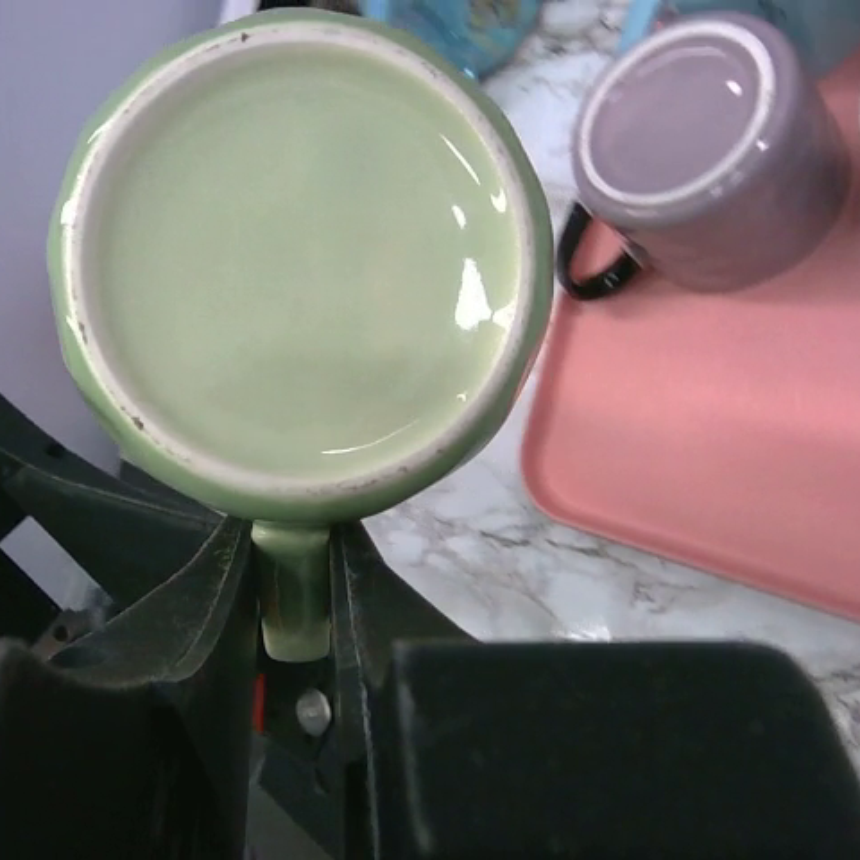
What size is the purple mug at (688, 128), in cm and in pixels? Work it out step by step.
Physical size ≈ 11.3 cm
Opposite edges: (639, 45), (774, 275)
Apparent size = √((774 - 639)² + (275 - 45)²) = 267 px
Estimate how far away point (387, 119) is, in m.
0.10
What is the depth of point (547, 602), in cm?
36.7
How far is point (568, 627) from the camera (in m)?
0.36
